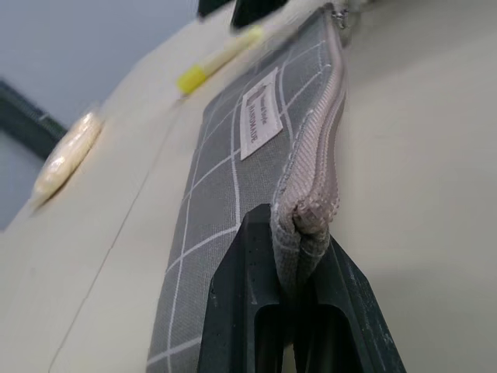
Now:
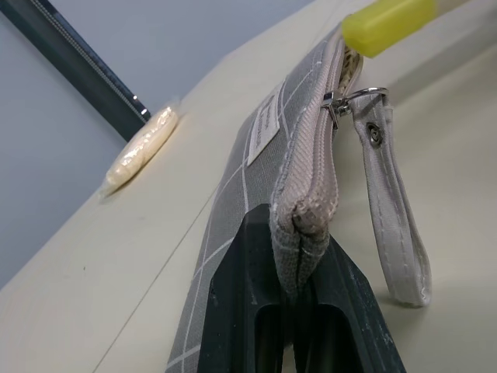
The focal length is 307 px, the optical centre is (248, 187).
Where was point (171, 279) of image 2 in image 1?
[129, 248]
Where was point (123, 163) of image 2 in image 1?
[52, 170]
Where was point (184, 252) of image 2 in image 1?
[136, 224]
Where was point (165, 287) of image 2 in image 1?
[125, 255]
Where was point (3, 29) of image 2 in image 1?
out of view
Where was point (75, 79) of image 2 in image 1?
out of view
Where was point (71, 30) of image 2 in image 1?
out of view
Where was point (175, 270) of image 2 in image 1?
[131, 240]
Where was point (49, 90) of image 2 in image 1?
out of view
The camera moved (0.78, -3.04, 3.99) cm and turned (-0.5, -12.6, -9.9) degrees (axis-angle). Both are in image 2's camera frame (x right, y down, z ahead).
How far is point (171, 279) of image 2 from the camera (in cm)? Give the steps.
Same point in image 1: (129, 248)
Lens distortion: small
With the camera's turn undone = (129, 248) rotated by (0.5, 12.6, 9.9) degrees = (194, 227)
Shift in y = 227 - 279 = -52 px
Pixels from centre = 227 - 187 = 40 px
Depth = (focal length * move down - pixels from centre * move ahead) / shift = (307 * (-3.04) - 40 * 3.99) / (-52) = (-933.28 - 159.6) / (-52) = -1092.88 / (-52) = 21.0 cm
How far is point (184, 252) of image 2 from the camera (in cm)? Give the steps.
Same point in image 1: (136, 224)
Lens distortion: small
With the camera's turn undone = (136, 224) rotated by (0.5, 12.6, 9.9) degrees = (204, 206)
Shift in y = 206 - 252 = -46 px
Pixels from centre = 206 - 187 = 19 px
Depth = (focal length * move down - pixels from centre * move ahead) / shift = (307 * (-3.04) - 19 * 3.99) / (-46) = (-933.28 - 75.81) / (-46) = -1009.09 / (-46) = 21.9 cm
